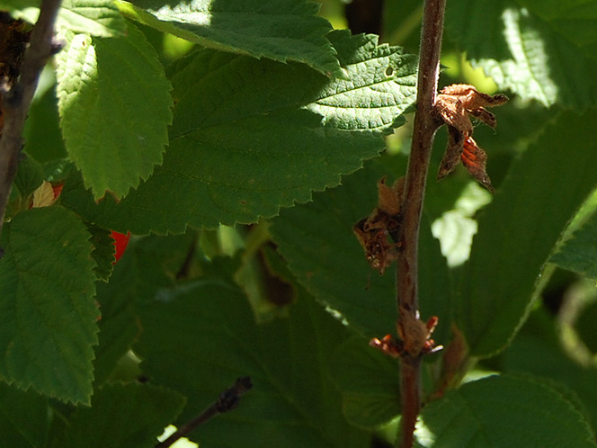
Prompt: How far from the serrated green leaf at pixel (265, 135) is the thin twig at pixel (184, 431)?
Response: 4.8 cm.

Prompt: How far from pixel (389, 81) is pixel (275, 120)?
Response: 1.5 cm.

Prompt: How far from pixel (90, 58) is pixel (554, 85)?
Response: 8.1 cm.

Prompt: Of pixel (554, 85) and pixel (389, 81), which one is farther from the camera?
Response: Pixel (554, 85).

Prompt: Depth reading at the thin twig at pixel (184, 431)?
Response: 22.1 cm.

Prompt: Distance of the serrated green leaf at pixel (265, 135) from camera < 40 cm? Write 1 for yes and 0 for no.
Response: 1

